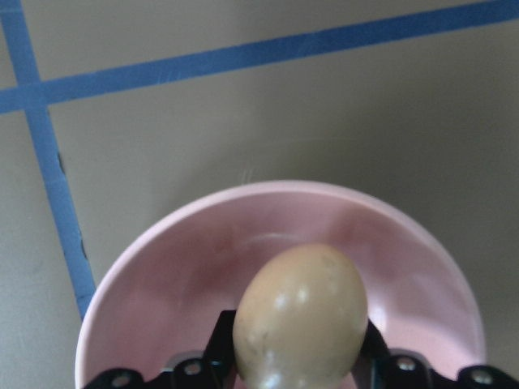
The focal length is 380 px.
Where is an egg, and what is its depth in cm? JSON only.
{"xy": [302, 319], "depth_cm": 11.2}
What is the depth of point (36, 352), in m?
0.177
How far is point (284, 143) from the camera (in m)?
0.166
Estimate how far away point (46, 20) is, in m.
0.156
